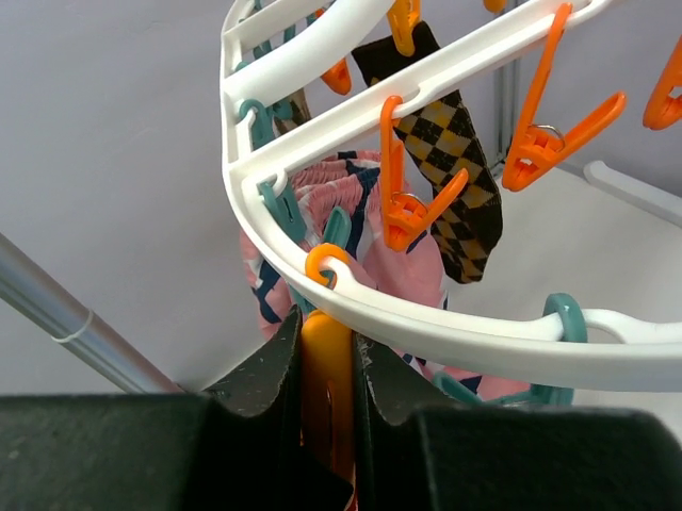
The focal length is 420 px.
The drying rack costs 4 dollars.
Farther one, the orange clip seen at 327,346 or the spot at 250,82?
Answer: The spot at 250,82 is further away.
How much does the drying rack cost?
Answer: The drying rack costs 4 dollars.
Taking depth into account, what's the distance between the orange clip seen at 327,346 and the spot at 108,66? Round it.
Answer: Around 41cm, point to point.
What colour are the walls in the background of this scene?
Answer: The walls are a plain light grey.
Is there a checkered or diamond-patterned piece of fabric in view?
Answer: Yes, a dark piece of fabric with a diamond pattern is hanging in view.
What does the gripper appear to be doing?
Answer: It seems to be handling an orange clothespin on a hanging laundry rack.
